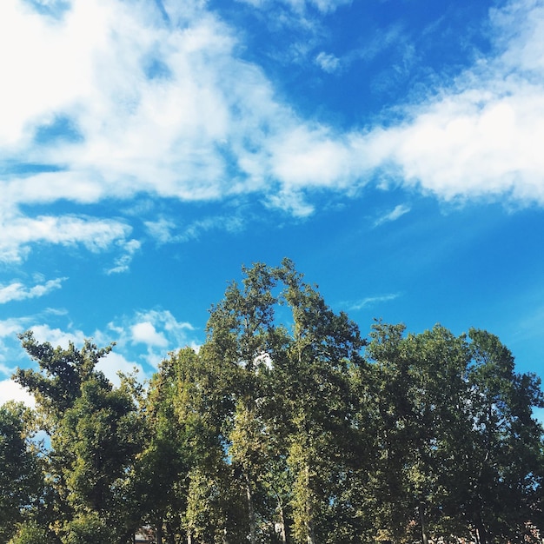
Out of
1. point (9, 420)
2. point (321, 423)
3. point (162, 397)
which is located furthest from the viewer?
point (162, 397)

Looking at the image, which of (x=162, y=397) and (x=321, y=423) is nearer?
(x=321, y=423)

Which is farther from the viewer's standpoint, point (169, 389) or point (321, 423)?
point (169, 389)

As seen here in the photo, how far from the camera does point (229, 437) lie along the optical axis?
105 feet

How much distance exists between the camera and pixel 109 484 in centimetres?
3716

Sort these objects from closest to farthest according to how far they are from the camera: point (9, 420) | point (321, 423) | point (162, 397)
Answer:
point (321, 423)
point (9, 420)
point (162, 397)

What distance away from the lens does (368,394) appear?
39.8 m

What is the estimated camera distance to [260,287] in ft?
117

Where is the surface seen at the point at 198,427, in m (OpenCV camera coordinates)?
(-5.05, 10.66, 34.28)

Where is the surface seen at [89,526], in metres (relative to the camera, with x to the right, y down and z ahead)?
(-12.12, 16.85, 33.06)

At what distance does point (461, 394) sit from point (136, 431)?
2687 centimetres

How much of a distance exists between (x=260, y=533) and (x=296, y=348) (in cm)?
1842

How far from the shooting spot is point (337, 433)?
33125mm

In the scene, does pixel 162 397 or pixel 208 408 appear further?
pixel 162 397

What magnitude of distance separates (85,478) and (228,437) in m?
11.0

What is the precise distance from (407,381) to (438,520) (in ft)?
36.0

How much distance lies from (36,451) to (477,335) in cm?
3838

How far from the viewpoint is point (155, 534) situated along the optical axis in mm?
41188

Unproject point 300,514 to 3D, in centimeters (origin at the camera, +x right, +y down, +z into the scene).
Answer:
(170, 1461, 3002)

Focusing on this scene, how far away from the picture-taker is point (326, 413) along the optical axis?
32906mm

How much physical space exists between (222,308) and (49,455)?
19.9 metres

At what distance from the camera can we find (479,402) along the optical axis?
4159cm

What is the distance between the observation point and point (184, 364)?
3644cm
